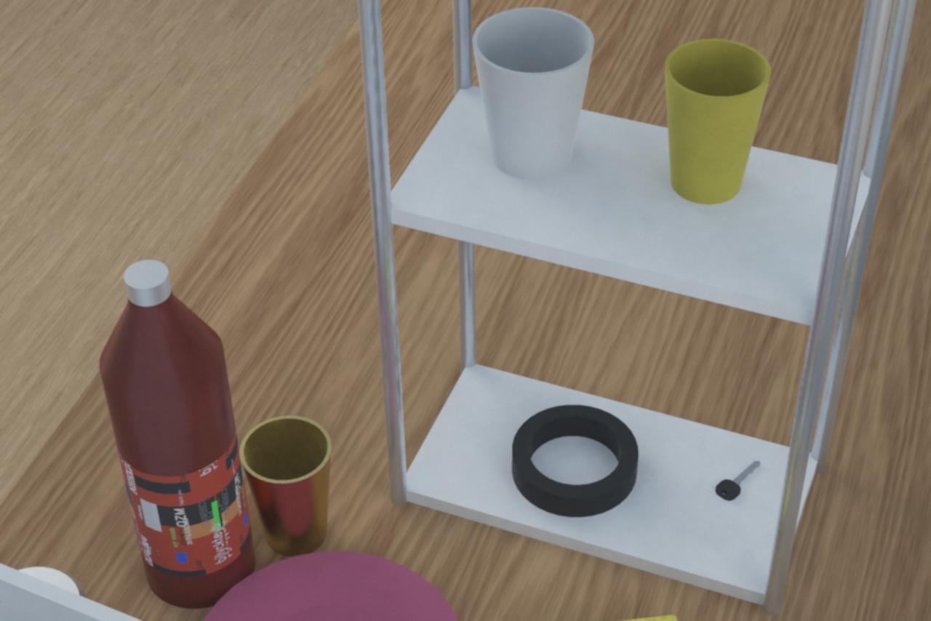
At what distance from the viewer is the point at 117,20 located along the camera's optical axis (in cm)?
337.9

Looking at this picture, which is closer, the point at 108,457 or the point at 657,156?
the point at 657,156

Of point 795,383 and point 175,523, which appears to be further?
point 795,383

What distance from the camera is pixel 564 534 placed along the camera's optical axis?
136.1cm

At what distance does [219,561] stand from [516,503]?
0.813 ft

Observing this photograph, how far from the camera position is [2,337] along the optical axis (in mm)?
2707

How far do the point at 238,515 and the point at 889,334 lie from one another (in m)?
0.629

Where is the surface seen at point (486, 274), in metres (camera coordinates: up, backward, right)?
(0.034, -1.614, 0.020)

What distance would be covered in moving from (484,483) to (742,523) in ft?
0.698

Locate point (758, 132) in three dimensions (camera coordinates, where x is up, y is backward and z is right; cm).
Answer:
(18.6, -177.3, 30.7)

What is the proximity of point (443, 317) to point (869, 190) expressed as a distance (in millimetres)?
479

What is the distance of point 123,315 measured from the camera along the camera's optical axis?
116.9 centimetres

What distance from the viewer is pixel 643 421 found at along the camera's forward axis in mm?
1451

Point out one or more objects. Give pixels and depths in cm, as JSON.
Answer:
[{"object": "bottle", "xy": [177, 443], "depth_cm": 120.1}]

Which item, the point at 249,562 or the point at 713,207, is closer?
the point at 713,207

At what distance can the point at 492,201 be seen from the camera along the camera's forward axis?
1.198 m

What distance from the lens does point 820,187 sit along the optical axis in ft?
3.952

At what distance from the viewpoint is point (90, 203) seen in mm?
2954
